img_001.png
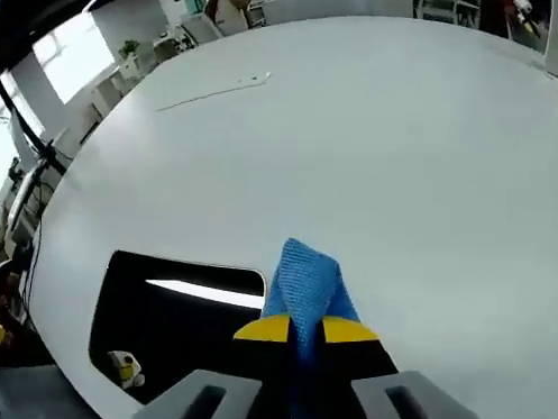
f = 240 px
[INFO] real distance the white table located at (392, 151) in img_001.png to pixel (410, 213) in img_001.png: 8 cm
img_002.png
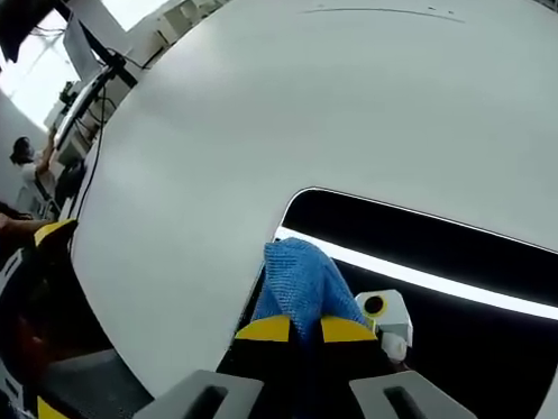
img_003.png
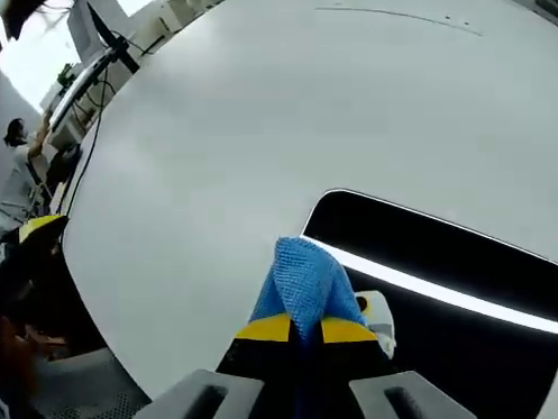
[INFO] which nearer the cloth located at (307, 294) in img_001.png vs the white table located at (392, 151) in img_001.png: The cloth
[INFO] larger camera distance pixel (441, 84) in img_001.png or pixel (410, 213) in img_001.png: Pixel (441, 84) in img_001.png
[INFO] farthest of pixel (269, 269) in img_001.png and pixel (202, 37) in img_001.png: Pixel (202, 37) in img_001.png
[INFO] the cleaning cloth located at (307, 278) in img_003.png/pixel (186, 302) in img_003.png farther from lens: Pixel (186, 302) in img_003.png
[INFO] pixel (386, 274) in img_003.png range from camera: 13 cm
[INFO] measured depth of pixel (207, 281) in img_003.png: 17 cm
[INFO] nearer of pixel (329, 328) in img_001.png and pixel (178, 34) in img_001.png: Pixel (329, 328) in img_001.png
